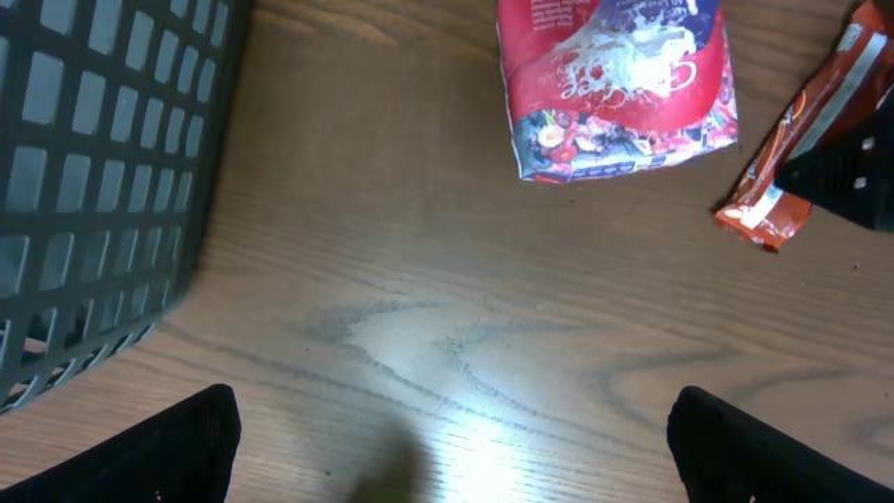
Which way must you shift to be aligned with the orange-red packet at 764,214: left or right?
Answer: For the orange-red packet at 764,214, it's right.
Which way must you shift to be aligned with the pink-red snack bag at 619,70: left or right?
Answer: For the pink-red snack bag at 619,70, it's right.
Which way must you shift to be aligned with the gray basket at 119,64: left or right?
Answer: For the gray basket at 119,64, it's left.
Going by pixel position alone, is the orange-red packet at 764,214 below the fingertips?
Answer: No.
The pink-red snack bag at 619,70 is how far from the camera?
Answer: Depth: 26.2 centimetres.
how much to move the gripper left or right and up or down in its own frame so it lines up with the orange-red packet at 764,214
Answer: Shift 21.8 centimetres to the right and 4.1 centimetres down.
